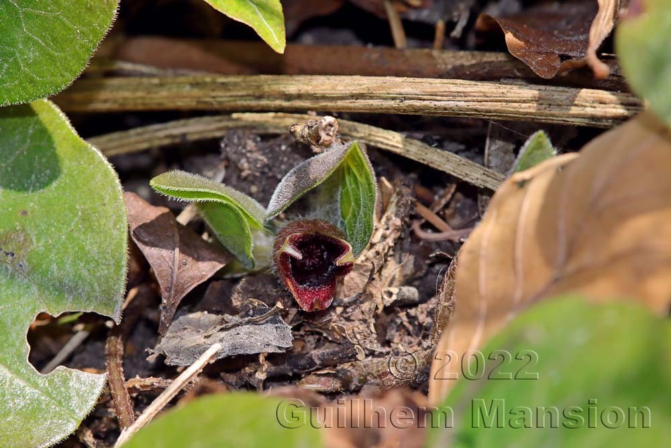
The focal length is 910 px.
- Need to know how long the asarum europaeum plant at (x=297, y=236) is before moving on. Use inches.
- 1.3 inches
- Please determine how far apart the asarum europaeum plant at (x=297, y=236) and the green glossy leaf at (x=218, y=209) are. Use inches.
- 0.5 inches
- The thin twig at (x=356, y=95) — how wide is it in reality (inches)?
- 0.2 inches
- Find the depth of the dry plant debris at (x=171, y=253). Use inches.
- 5.5 inches
